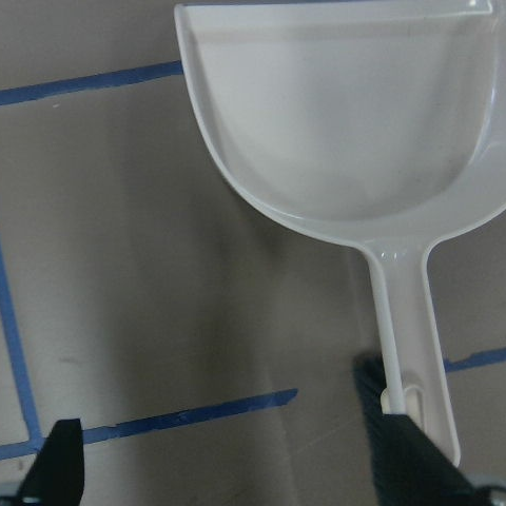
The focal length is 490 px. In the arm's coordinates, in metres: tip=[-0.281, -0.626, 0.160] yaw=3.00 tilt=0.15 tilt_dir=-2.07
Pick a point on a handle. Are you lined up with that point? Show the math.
Handle: at (417, 394)
Spot straight below the gripper: (196, 345)
Error right in the image ≈ 0.117 m
Error up in the image ≈ -0.019 m
Image right, in the arm's axes = (cos(yaw), sin(yaw)) = (cos(3.00), sin(3.00)) = (-0.990, 0.141)
Image up, in the arm's axes = (-sin(yaw), cos(yaw)) = (-0.141, -0.990)
Move = error right · image right + error up · image up = 0.117 · (-0.990, 0.141) + (-0.019) · (-0.141, -0.990) = (-0.113, 0.035) m
Target = tip + move = (-0.281, -0.626) + (-0.113, 0.035) = (-0.394, -0.591) m
Length of the move = √((-0.113)² + 0.035²) = 0.118 m
Lined up (within 0.02 m)? 0.118 ≥ 0.02, so no
